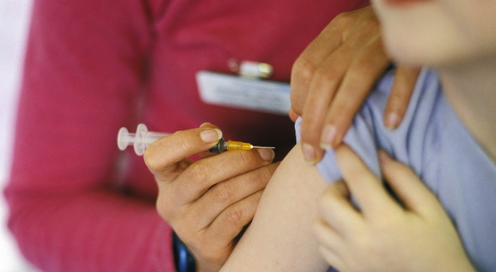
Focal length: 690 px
In real life, the syringe is about 120 mm long.
